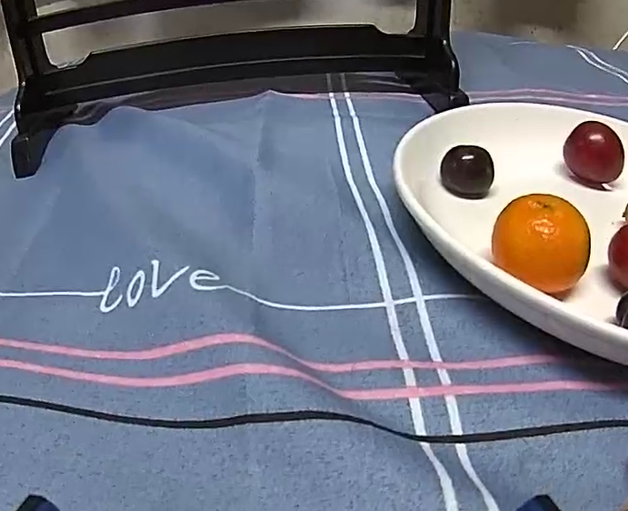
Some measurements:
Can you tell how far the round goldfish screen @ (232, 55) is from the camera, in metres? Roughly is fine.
about 0.44 metres
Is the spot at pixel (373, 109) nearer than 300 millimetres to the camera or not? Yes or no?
no
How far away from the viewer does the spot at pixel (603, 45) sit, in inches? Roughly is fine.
about 42 inches
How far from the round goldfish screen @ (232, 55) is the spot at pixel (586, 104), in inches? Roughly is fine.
about 12 inches
